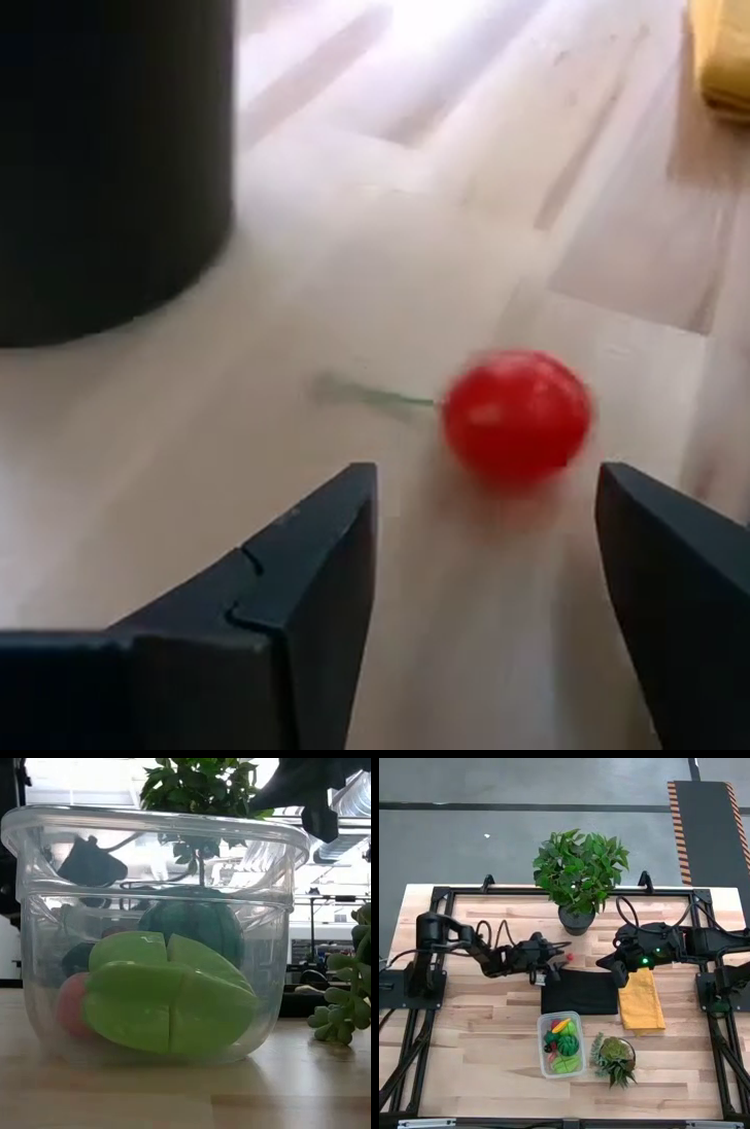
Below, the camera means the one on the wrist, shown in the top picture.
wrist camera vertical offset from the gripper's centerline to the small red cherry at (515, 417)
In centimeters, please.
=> up: 1.3 centimeters
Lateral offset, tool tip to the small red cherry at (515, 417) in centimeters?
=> right: 0.2 centimeters
